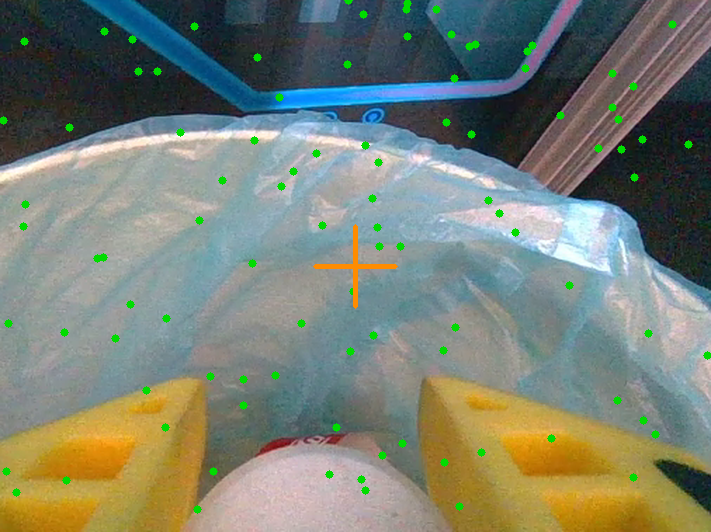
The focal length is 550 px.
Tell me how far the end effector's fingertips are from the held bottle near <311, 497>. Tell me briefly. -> Distance from the claw tips to the held bottle near <311, 497> is estimated at 21 millimetres.
